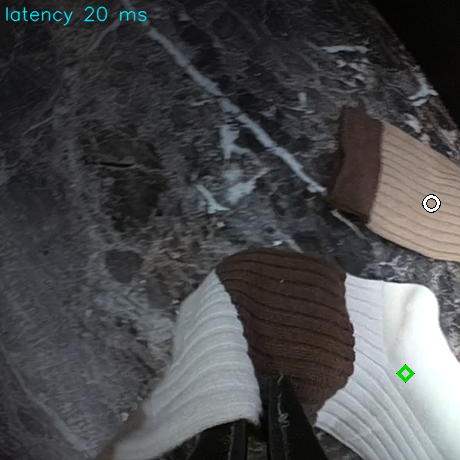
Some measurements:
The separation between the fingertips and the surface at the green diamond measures 0.09 meters.
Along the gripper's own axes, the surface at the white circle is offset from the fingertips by 0.10 meters to the right, 0.01 meters up and 0.12 meters forward.
